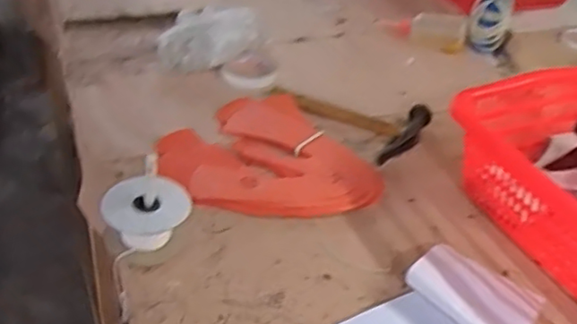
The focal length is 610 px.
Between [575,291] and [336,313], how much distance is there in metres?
0.260

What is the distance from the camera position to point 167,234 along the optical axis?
67.3 cm

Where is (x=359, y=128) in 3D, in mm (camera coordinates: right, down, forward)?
(102, -48, 878)

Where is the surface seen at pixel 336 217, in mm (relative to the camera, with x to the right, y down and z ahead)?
(57, 66, 724)

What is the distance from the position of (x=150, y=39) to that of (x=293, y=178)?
1.224 ft

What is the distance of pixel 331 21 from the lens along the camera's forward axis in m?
1.135

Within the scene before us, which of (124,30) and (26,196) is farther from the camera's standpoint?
(26,196)

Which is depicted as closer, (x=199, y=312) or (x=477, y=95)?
(x=199, y=312)

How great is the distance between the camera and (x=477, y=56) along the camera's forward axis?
1.087 meters

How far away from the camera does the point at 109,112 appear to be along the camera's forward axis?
0.855 meters

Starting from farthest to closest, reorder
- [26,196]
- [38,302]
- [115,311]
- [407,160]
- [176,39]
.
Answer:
1. [26,196]
2. [38,302]
3. [115,311]
4. [176,39]
5. [407,160]

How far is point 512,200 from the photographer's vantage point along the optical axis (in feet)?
2.365

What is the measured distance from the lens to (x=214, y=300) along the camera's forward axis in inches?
24.49

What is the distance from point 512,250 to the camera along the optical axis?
28.39 inches

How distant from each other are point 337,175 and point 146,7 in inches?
20.43

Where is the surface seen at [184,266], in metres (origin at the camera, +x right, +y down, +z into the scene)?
(-0.111, 0.111, 0.653)

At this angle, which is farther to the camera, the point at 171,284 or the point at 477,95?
the point at 477,95

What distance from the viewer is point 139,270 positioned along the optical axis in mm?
639

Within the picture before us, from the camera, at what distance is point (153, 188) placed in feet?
2.176

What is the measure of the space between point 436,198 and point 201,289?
32.9cm

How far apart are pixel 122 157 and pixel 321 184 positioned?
250 millimetres

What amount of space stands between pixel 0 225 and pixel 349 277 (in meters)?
1.289

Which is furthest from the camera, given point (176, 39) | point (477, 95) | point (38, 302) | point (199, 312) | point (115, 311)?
point (38, 302)
